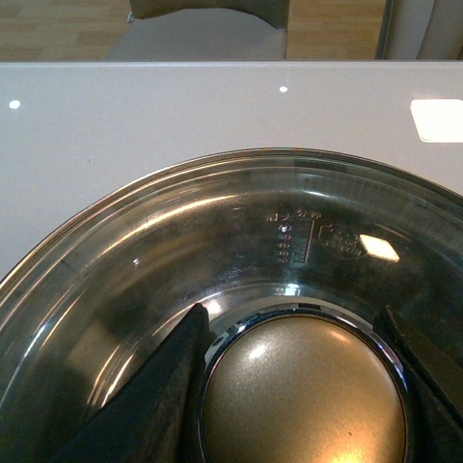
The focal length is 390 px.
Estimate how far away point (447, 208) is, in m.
0.18
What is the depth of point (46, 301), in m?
0.15
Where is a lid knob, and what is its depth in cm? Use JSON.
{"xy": [305, 395], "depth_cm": 7.8}
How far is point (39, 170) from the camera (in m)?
0.39
